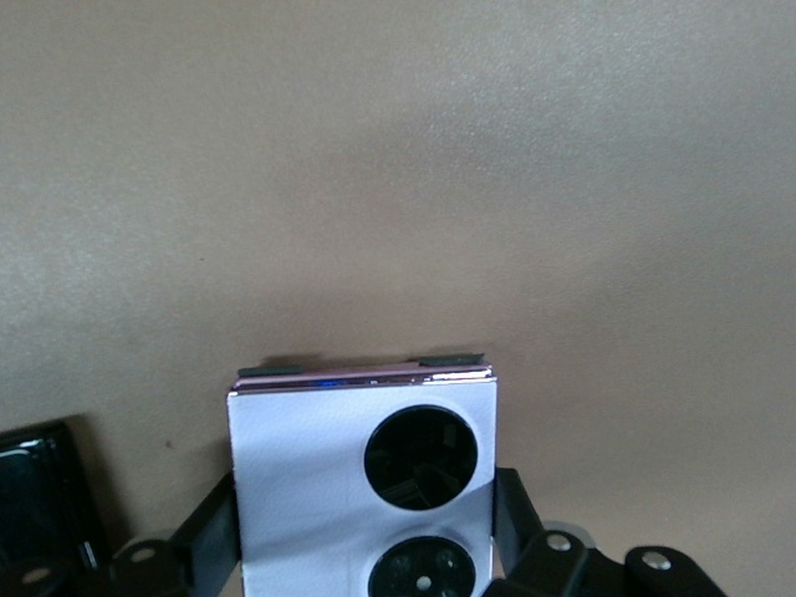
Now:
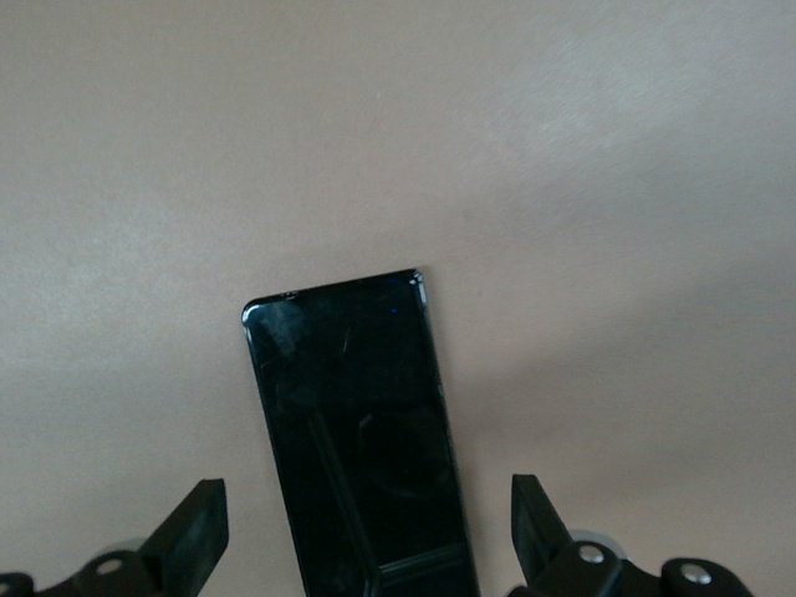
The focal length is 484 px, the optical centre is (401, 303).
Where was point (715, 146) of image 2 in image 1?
[473, 239]
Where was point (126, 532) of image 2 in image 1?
out of view
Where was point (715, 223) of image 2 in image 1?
[478, 339]
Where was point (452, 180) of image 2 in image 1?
[99, 299]
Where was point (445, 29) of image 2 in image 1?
[57, 77]
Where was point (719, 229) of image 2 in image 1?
[484, 347]
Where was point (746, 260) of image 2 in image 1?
[521, 384]
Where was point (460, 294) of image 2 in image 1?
[134, 448]
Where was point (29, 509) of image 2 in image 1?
out of view
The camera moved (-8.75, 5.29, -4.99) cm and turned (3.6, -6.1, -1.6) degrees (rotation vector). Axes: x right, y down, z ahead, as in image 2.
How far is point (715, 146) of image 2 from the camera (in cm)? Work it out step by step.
In image 1: (473, 239)
Lens distortion: small
With the camera's turn undone = (473, 239) rotated by (-3.6, 6.1, 1.6) degrees = (527, 271)
Disparity in x = 527 - 715 = -188 px
Pixels from centre = 527 - 401 = 126 px
Depth = (focal length * move right - pixels from centre * move ahead) / disparity = (484 * (-8.75) - 126 * (-4.99)) / (-188) = (-4235 - (-628.74)) / (-188) = -3606.26 / (-188) = 19.2 cm
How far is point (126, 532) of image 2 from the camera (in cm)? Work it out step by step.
In image 1: out of view, so can't triangulate
Estimated depth: about 20.1 cm
